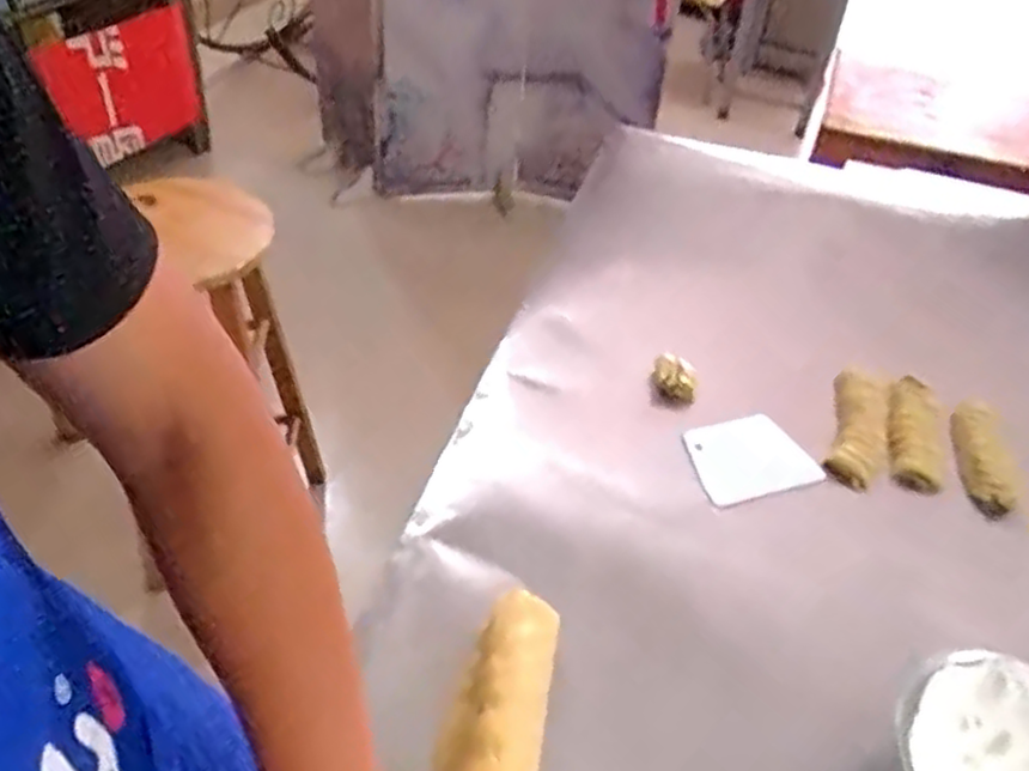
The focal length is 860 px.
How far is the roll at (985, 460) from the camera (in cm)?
91.2
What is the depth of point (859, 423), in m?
0.901
